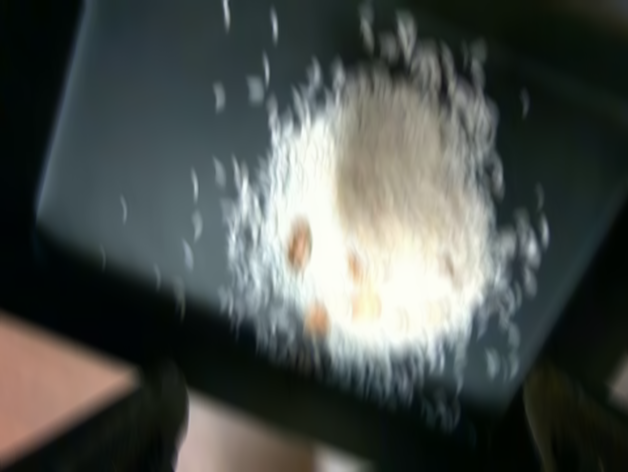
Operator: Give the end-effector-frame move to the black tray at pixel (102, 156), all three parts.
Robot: 116 millimetres left, 19 millimetres up, 122 millimetres forward.
